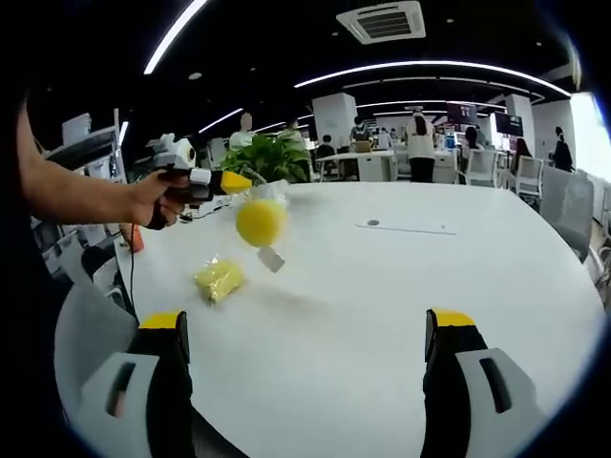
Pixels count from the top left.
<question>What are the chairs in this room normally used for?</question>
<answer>Sitting on</answer>
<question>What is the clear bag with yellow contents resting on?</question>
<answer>It is resting on the white table.</answer>
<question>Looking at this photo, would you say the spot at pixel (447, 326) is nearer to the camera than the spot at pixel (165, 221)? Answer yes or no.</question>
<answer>yes</answer>
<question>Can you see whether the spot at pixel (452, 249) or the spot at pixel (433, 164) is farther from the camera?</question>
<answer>the spot at pixel (433, 164)</answer>
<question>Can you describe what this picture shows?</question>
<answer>A wide-angle view of a busy office with a large white table in front, where a hand on the left holds a yellow-tipped device near a round yellow object, with people and chairs in the background.</answer>
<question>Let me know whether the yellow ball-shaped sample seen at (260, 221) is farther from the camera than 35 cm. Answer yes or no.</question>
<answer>no</answer>
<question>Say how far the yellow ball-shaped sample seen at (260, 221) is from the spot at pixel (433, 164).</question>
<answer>272.9 cm</answer>
